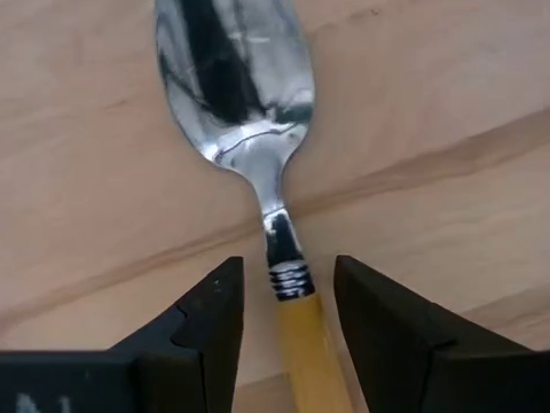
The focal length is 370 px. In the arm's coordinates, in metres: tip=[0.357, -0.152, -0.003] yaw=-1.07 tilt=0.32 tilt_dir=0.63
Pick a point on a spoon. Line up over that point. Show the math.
Spoon: at (230, 41)
Spot straight below the gripper: (287, 274)
Offset right in the image ≈ -0.015 m
Offset up in the image ≈ 0.066 m
Image right, in the arm's axes = (cos(yaw), sin(yaw)) = (cos(-1.07), sin(-1.07)) = (0.480, -0.877)
Image up, in the arm's axes = (-sin(yaw), cos(yaw)) = (0.877, 0.480)
Move = offset right * image right + offset up * image up = -0.015 * (0.480, -0.877) + 0.066 * (0.877, 0.480) = (0.051, 0.045) m
Target = tip + move = (0.357, -0.152) + (0.051, 0.045) = (0.408, -0.107) m
Distance to move = sqrt(0.051^2 + 0.045^2) = 0.068 m
Already lined up (within 0.02 m)? 0.068 >= 0.02, so no
